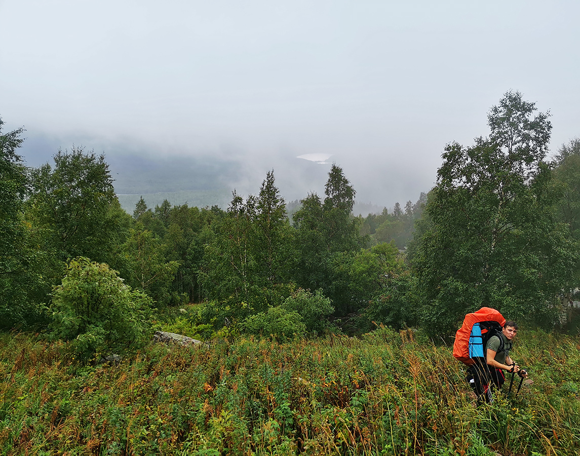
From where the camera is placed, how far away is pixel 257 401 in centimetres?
405

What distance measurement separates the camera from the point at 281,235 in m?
15.1

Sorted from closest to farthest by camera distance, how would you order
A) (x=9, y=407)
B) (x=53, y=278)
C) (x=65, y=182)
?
1. (x=9, y=407)
2. (x=53, y=278)
3. (x=65, y=182)

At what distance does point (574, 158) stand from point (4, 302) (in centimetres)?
3790

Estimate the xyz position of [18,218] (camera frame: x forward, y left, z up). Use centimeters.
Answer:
(1066, 1166, 42)

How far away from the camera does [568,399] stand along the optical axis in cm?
374

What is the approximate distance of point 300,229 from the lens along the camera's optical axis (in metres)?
25.6

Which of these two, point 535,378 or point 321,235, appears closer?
point 535,378

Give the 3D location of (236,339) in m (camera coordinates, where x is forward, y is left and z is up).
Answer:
(8.94, 1.94, -4.03)

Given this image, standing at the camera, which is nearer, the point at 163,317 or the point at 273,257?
the point at 273,257

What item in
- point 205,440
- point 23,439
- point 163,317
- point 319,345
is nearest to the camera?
point 205,440

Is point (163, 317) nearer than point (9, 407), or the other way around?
point (9, 407)

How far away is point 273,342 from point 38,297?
13.1 m

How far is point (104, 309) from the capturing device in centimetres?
710

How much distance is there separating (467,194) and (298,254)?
392 inches

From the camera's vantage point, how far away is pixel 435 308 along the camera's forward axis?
1326 centimetres

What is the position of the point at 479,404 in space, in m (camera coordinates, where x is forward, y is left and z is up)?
(3.78, -2.90, -2.69)

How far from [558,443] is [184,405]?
5217mm

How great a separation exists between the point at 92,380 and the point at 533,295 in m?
17.1

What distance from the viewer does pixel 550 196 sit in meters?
12.7

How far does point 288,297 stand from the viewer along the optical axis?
14.3 metres

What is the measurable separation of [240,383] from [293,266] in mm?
12547

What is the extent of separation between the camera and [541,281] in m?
13.0
